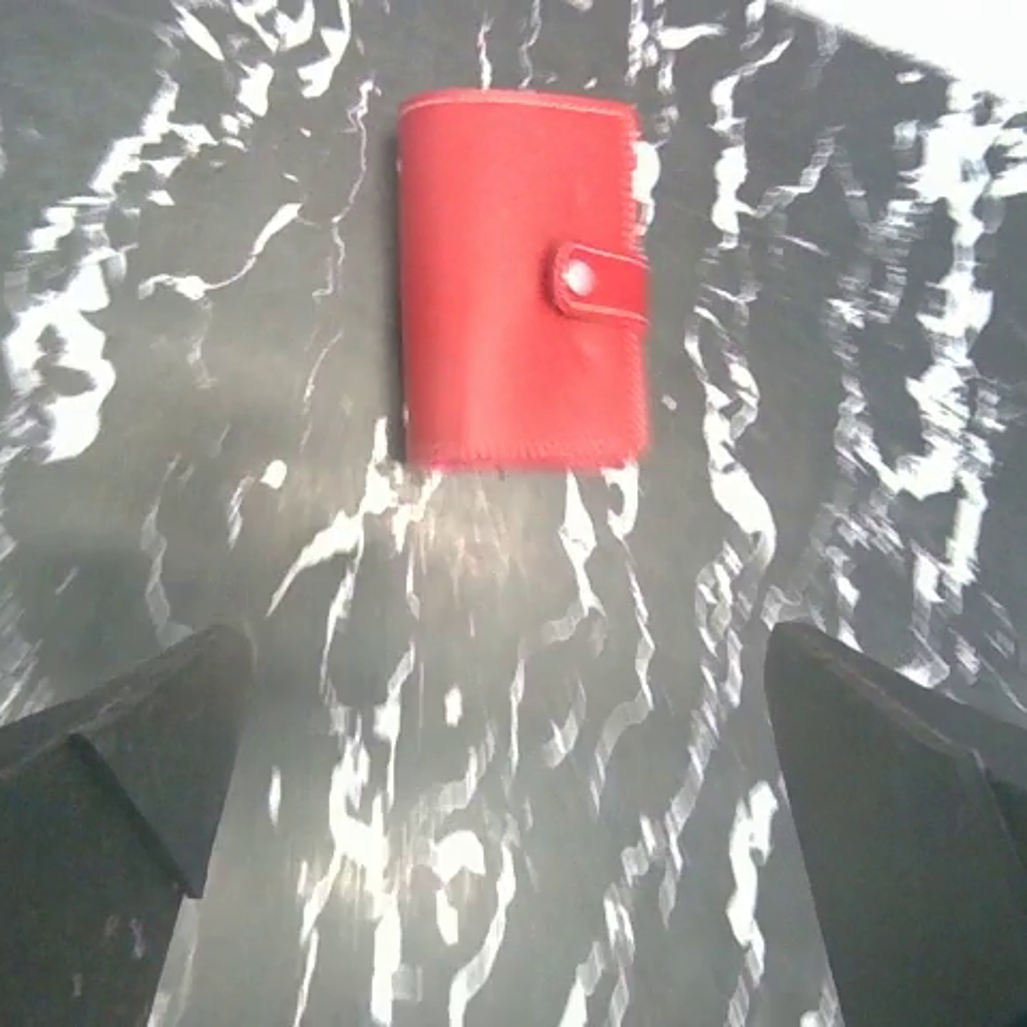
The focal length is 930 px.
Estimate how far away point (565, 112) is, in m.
0.286
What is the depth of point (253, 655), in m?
0.286
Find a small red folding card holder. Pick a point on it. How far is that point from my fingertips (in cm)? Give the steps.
Where the fingertips would meet: pixel (470, 633), depth: about 14.9 cm
Small red folding card holder: pixel (520, 251), depth: about 28.0 cm
Forward = object depth - fingertip depth = 28.0 - 14.9 = 13.1 cm
Right of the fingertips: about 0.8 cm
Down from the fingertips: about -10.0 cm
Total distance = sqrt(forward^2 + right^2 + down^2) = sqrt(13.1^2 + 0.8^2 + (-10.0)^2) = 16.5 cm
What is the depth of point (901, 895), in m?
0.097
